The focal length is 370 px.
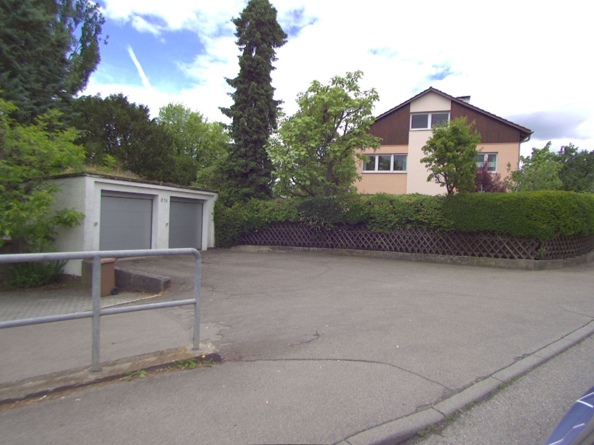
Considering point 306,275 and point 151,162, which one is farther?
point 151,162

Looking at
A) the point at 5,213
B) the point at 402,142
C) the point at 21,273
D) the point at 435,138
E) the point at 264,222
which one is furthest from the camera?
the point at 402,142

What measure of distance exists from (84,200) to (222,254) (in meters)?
5.40

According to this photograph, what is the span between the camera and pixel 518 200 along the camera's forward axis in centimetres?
1085

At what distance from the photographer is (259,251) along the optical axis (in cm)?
1554

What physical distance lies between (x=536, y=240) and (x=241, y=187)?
11.0m

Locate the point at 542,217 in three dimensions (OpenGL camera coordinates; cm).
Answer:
(701, 15, -1061)

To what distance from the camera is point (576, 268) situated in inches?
425

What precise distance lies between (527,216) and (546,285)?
10.4 feet

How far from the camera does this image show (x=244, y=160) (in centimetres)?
1576

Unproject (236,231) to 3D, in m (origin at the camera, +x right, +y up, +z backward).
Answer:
(-2.59, -0.38, -15.79)

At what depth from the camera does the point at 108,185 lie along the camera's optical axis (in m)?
11.3

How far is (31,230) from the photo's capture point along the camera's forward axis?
9.58 metres

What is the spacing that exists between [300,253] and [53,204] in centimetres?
843

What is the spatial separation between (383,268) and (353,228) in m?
3.25

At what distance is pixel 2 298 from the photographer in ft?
30.4

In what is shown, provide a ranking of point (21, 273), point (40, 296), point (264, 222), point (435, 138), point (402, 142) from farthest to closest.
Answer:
point (402, 142), point (264, 222), point (435, 138), point (21, 273), point (40, 296)

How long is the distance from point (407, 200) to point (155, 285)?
8392mm

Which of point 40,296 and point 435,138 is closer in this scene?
point 40,296

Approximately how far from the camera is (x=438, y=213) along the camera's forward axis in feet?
39.4

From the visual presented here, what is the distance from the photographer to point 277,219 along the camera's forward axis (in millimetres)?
15180

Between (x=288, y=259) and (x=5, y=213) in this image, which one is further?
(x=288, y=259)

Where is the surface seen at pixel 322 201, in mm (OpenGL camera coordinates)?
(993, 791, -14204)
